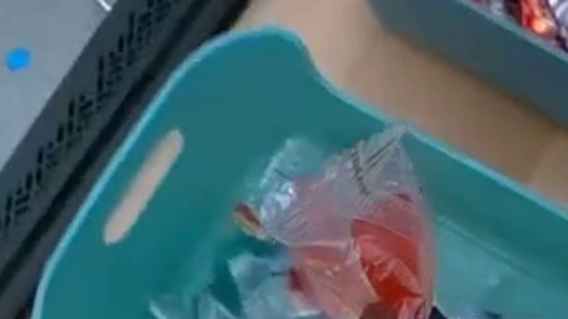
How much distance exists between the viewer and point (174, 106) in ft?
0.735

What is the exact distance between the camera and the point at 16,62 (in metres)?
1.362

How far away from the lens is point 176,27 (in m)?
0.298

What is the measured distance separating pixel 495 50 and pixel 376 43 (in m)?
0.078

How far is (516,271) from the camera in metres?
0.250

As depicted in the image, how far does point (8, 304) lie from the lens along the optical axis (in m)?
0.274

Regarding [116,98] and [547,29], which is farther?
[116,98]

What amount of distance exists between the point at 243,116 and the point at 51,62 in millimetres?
1197

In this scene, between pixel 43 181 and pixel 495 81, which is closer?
pixel 495 81

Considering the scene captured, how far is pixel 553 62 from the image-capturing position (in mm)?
207

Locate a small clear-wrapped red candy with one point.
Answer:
[368,237]

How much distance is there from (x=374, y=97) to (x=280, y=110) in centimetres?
5.6

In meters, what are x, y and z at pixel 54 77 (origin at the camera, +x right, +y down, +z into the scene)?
(-0.454, -0.160, 1.335)

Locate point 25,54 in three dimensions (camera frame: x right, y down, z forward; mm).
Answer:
(-518, -209, 1362)

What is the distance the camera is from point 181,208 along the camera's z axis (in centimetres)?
25.3

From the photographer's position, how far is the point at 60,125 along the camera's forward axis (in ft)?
0.998

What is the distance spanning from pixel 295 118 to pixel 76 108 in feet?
0.358
